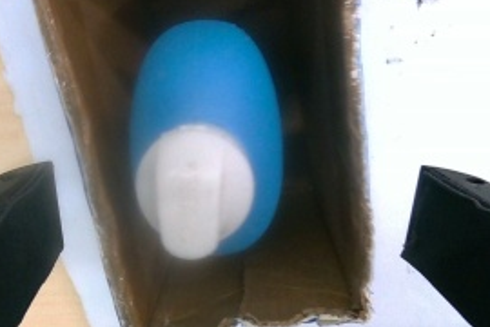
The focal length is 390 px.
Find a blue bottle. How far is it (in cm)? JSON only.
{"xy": [205, 135], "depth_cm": 10.4}
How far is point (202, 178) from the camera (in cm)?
10.1
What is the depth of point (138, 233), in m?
0.174
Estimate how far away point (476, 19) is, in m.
0.252
